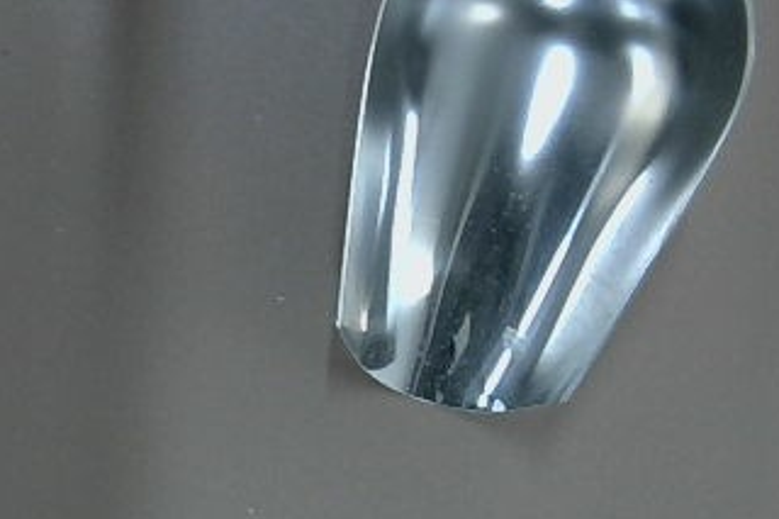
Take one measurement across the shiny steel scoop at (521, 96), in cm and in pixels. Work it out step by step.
Actual size ≈ 9.6 cm
Edge pixels: (366, 61), (721, 143)
Size in the image = √((721 − 366)² + (143 − 61)²) = 364 px
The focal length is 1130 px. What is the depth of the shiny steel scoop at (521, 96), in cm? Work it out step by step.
Depth = focal length × actual size ÷ size in the image = 1130 × 9.6 ÷ 364 = 29.8 cm
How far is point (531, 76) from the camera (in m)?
0.302
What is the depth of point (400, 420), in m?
0.335
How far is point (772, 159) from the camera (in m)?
0.330
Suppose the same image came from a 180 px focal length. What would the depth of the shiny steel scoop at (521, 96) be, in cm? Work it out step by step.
Depth = focal length × actual size ÷ size in the image = 180 × 9.6 ÷ 364 = 4.7 cm
